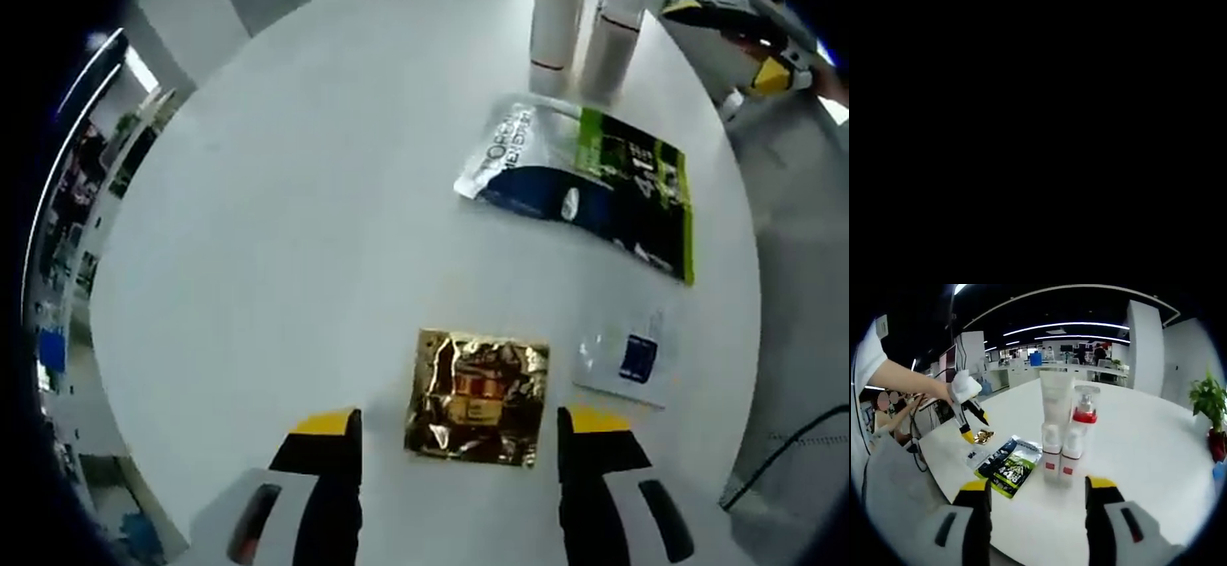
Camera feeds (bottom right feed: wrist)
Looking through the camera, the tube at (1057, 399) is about 0.184 meters away.
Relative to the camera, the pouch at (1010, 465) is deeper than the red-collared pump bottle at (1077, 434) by 0.101 meters.
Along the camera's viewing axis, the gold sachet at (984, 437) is 0.360 meters out.
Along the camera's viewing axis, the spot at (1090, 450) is 0.280 meters out.
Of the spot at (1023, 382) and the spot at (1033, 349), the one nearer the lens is the spot at (1023, 382).
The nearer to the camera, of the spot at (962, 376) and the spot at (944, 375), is the spot at (962, 376).
